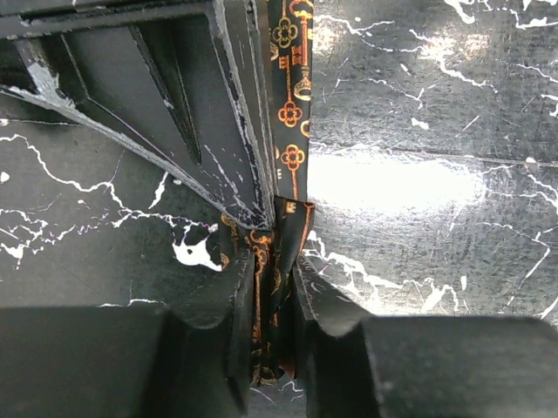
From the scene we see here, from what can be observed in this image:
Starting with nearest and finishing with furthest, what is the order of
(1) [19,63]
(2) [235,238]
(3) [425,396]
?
(3) [425,396] < (1) [19,63] < (2) [235,238]

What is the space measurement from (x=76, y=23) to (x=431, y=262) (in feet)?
0.523

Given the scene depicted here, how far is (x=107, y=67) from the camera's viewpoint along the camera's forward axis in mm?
100

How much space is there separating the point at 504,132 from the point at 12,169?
0.237 metres

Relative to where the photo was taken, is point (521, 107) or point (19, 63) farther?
point (521, 107)

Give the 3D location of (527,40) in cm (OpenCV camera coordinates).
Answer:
(11.6, -8.1, 15.8)

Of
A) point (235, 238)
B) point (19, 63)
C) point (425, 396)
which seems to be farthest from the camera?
point (235, 238)

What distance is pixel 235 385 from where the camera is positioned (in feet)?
0.202

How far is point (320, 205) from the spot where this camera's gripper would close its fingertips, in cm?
3.3

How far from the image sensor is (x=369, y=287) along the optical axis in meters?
0.160

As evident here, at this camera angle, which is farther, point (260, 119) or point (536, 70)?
point (536, 70)

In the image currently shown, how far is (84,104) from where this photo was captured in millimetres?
108

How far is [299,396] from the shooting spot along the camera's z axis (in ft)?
0.263

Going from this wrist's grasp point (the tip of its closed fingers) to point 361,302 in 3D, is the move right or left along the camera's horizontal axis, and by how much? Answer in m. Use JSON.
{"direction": "right", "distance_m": 0.040}

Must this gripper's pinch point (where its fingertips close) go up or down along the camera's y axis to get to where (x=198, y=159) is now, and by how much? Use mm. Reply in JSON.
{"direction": "up", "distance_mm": 37}

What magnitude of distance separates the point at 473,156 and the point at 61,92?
0.551 feet

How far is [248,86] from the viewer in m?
0.095

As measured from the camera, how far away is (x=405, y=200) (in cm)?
16.0

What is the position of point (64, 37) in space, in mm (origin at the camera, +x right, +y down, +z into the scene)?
(-63, -51, 98)

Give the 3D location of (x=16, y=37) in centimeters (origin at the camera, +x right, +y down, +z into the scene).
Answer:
(-6.5, -4.3, 8.3)

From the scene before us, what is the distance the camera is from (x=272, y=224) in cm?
13.1

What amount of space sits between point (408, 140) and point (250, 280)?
0.340 ft

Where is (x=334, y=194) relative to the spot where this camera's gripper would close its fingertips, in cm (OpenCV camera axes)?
(2.7, -2.8, 1.1)

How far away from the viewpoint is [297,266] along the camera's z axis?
0.388 ft

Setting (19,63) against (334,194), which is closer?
(19,63)

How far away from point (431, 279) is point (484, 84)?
0.096 m

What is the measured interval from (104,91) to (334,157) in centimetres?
9.8
